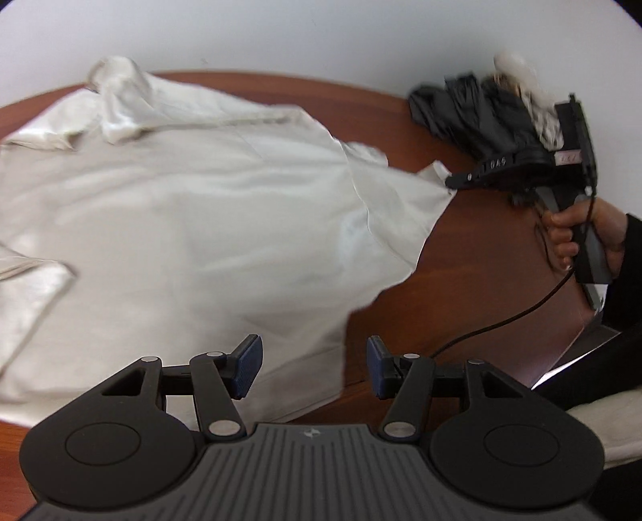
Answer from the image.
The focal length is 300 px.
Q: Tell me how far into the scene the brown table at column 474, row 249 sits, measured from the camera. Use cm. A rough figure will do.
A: about 39 centimeters
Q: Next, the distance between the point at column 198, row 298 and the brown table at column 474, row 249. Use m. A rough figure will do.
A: about 0.36 meters
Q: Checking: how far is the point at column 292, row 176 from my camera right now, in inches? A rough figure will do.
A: about 13 inches
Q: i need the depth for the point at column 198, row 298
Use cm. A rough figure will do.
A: about 23 centimeters
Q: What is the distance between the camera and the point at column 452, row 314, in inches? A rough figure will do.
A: about 12 inches
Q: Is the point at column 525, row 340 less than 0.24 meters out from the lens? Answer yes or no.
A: no
